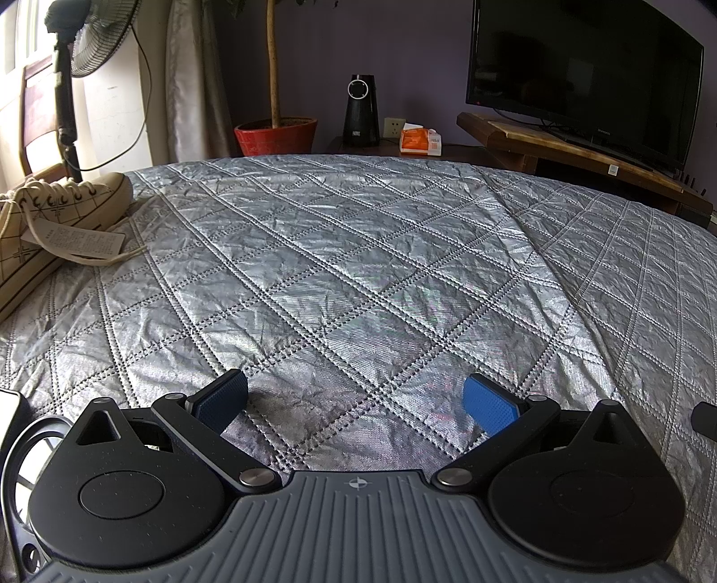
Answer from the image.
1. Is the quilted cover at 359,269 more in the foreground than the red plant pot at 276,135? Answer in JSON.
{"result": true}
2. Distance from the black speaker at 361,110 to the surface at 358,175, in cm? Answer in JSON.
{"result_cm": 75.7}
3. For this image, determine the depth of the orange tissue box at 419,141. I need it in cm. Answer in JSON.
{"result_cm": 96.8}
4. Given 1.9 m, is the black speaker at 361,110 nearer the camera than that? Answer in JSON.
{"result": true}
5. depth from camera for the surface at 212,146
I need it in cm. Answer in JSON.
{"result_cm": 93.8}
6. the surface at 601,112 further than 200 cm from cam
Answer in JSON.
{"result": false}
